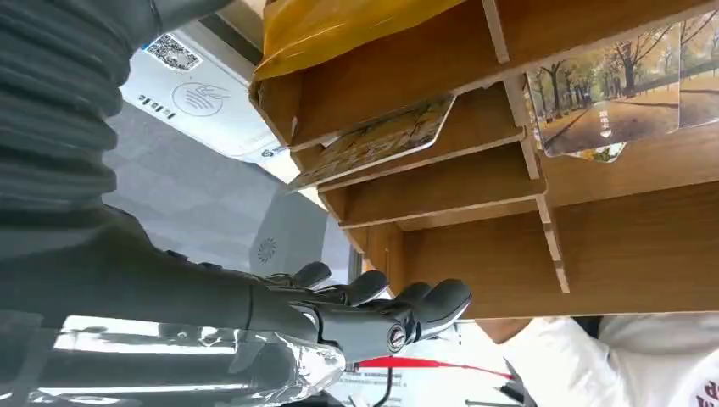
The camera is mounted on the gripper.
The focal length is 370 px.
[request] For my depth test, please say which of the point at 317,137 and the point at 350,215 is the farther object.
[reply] point at 350,215
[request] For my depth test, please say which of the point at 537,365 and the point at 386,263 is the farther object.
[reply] point at 537,365
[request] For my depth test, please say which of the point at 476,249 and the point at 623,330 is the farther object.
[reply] point at 623,330
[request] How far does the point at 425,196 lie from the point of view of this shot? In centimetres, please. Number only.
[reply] 18.8
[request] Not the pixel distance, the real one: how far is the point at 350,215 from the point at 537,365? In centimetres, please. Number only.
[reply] 54.8
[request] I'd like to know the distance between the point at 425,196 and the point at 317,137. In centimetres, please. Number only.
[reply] 6.2
